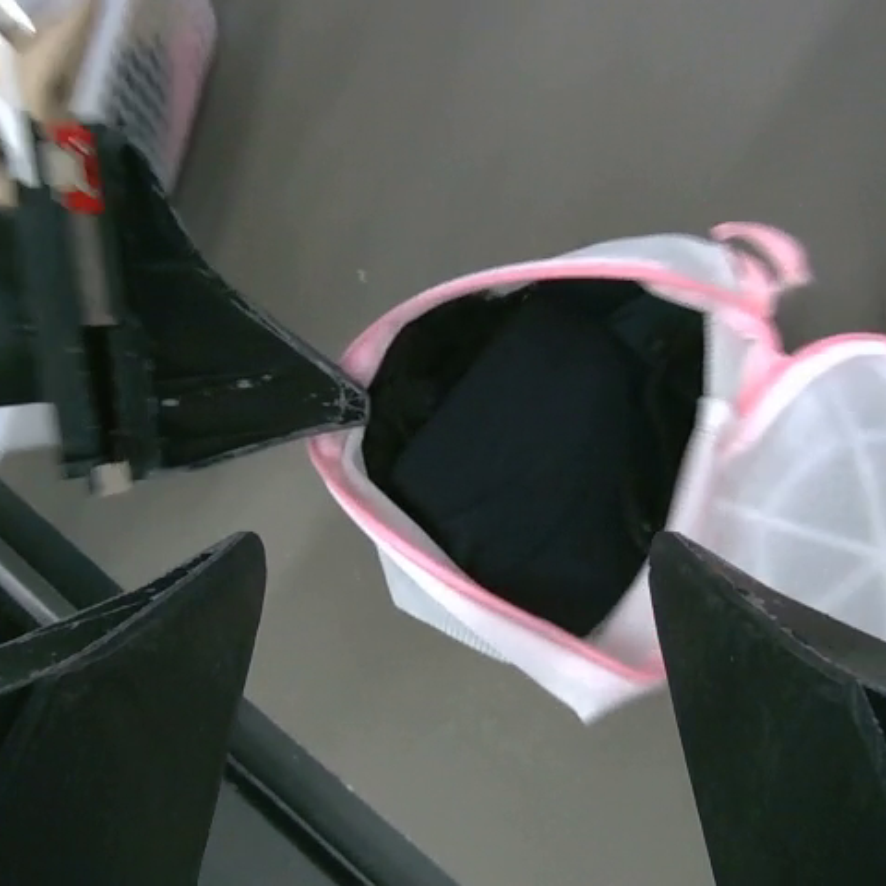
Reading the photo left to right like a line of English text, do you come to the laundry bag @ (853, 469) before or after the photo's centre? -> After
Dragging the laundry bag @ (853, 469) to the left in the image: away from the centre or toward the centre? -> Toward the centre
